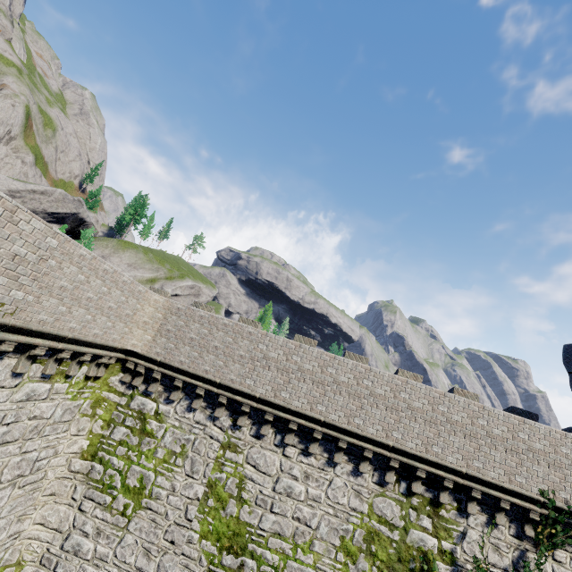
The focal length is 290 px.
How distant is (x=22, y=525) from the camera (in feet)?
32.8

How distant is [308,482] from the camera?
10.9 metres

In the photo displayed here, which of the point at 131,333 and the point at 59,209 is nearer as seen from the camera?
the point at 131,333

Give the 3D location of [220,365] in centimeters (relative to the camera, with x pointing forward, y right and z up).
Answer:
(1188, -273, -332)

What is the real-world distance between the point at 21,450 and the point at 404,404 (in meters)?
13.2

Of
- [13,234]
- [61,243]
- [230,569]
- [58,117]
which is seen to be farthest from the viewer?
[58,117]

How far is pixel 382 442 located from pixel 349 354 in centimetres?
568

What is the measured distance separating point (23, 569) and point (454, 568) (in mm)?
15140

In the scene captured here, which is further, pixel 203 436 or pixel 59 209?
pixel 59 209

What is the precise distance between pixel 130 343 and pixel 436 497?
13.3 meters

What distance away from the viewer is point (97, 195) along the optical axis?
62.2 metres

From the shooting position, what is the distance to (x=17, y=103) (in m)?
54.2

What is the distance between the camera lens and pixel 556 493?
402 inches

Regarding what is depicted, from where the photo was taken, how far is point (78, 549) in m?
10.4

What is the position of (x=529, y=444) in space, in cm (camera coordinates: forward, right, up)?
(1073, 914, -595)

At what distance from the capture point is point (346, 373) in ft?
38.4

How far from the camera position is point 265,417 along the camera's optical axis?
11.3 meters

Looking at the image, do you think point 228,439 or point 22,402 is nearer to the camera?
point 22,402

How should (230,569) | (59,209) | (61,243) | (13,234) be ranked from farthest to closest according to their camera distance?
(59,209), (230,569), (61,243), (13,234)

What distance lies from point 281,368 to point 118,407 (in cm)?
700

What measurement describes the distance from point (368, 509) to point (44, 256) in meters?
13.4

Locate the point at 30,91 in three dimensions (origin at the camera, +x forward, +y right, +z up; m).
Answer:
(61.12, -54.53, 41.55)

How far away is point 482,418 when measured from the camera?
36.3ft
